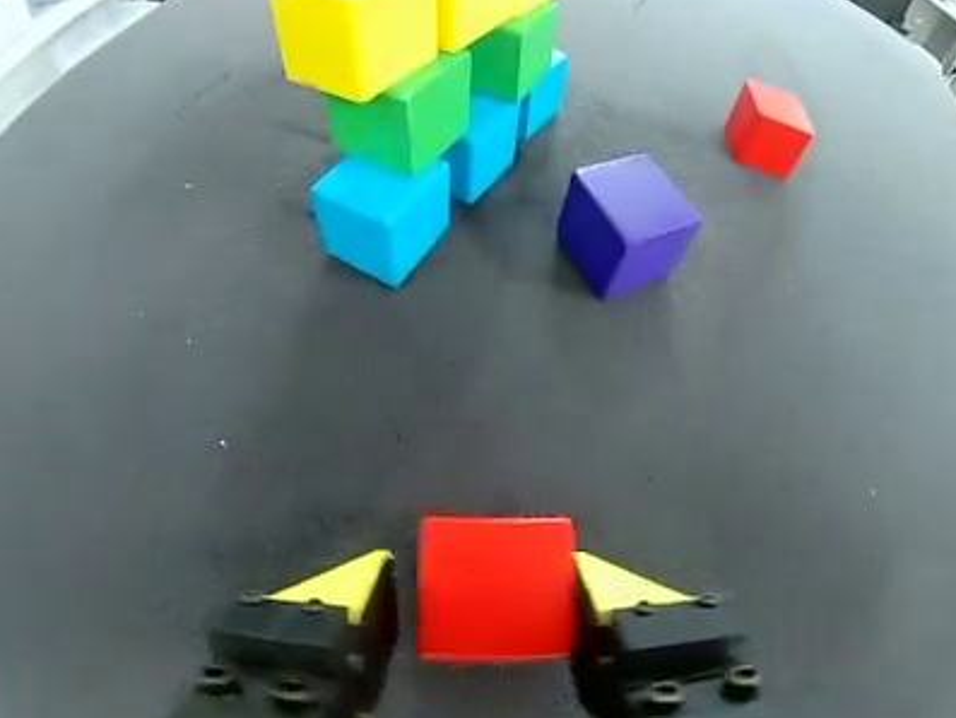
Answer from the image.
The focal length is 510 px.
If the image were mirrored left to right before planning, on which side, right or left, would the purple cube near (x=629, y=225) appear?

left

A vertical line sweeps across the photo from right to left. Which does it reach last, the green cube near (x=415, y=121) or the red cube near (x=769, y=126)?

the green cube

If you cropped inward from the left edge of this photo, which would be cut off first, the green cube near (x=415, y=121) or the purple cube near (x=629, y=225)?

the green cube

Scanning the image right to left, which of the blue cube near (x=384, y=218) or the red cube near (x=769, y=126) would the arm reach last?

the blue cube

